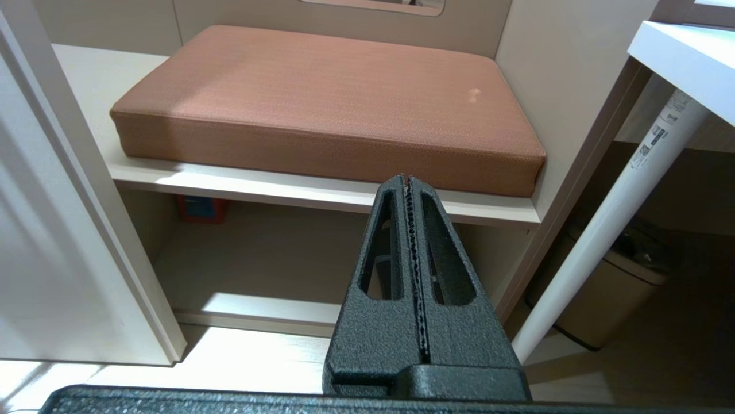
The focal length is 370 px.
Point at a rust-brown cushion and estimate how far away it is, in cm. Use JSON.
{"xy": [328, 98], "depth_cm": 62.5}
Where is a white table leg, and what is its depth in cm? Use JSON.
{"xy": [619, 212], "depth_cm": 46.6}
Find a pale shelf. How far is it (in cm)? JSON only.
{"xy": [287, 192], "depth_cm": 58.1}
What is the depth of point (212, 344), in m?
0.814
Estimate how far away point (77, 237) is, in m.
0.520
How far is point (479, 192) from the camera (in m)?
0.620
